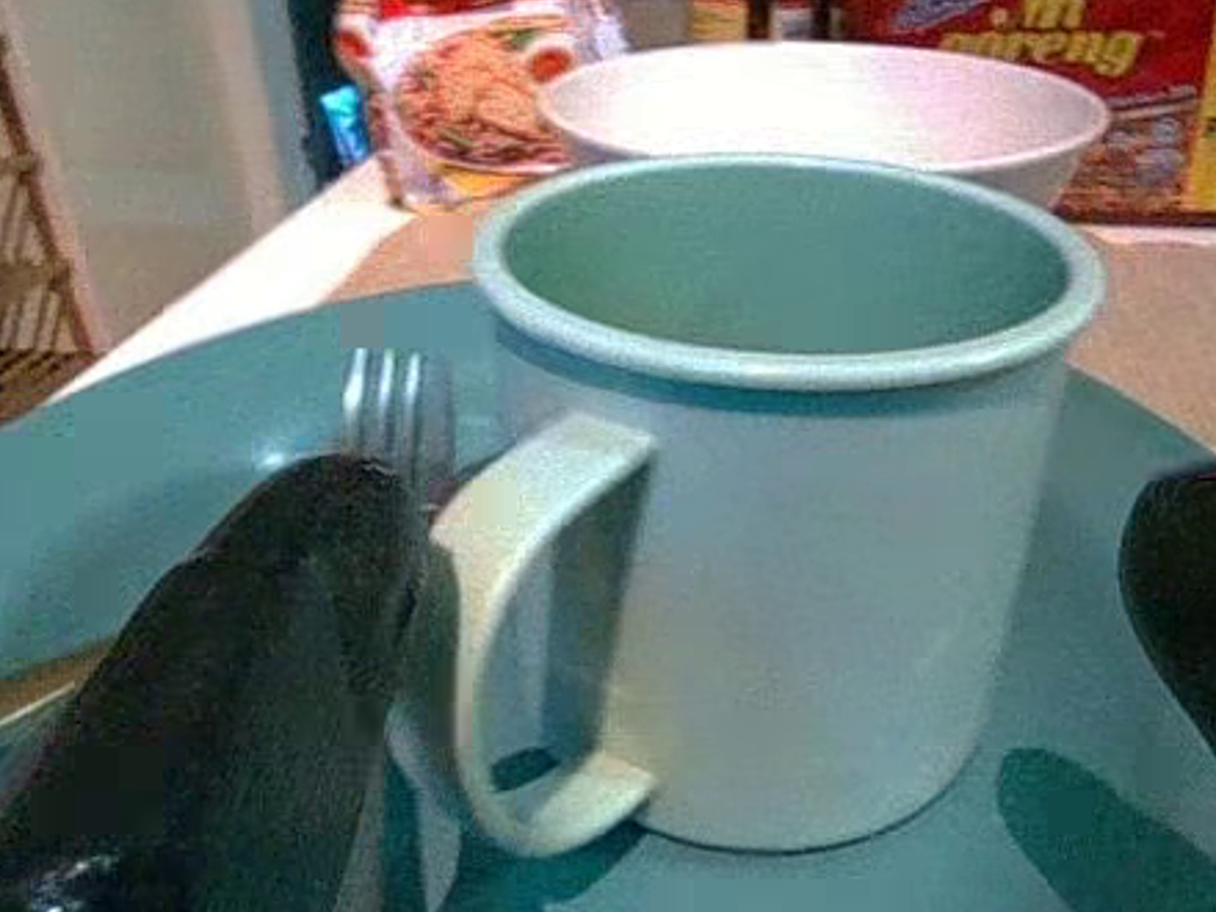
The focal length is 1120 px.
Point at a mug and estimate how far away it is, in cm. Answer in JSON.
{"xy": [783, 368], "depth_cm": 11.6}
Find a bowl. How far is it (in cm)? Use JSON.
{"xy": [985, 120], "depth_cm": 34.2}
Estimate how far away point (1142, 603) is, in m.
0.100
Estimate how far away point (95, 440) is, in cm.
21.8
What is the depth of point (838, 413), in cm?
11.9
